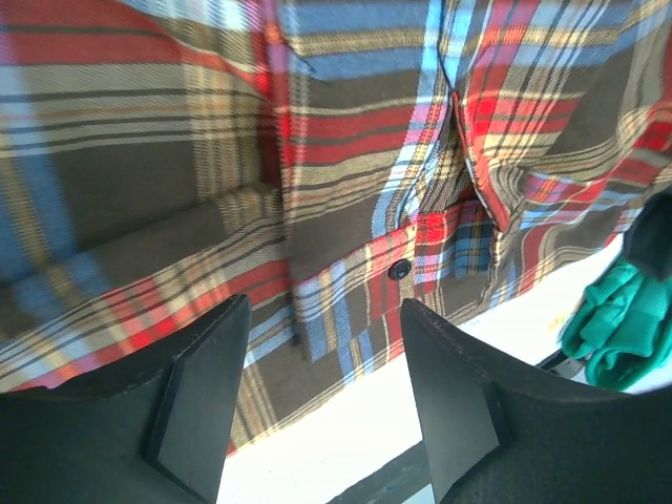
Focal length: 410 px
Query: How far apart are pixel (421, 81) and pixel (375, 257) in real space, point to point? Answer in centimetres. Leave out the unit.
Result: 7.7
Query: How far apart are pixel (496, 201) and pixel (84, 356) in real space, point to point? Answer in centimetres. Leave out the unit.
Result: 17.6
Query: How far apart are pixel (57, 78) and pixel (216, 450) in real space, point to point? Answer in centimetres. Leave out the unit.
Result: 11.1
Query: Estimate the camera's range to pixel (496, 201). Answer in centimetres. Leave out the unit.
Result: 18.1
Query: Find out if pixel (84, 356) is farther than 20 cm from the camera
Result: nope
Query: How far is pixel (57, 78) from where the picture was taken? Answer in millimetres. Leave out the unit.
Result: 113
